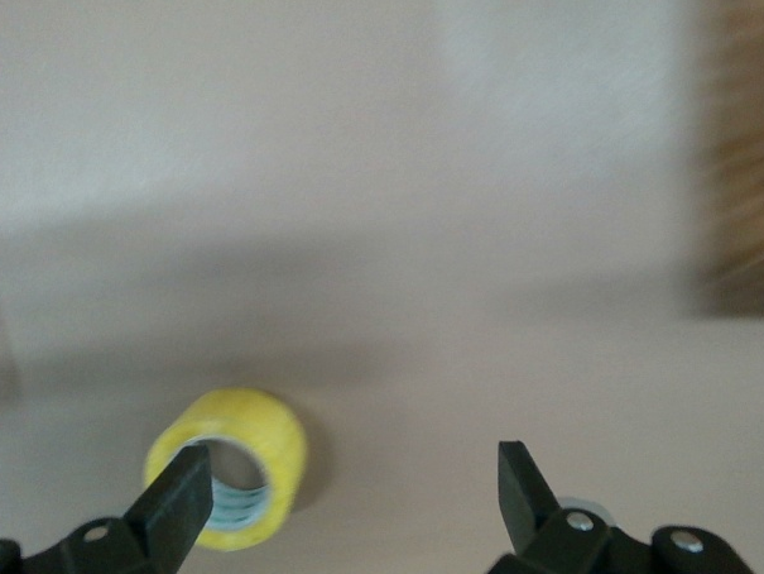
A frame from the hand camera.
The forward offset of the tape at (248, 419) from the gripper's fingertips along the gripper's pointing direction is 170 mm.
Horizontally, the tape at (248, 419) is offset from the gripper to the left.
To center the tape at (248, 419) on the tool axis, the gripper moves 86 mm to the left and 62 mm down.
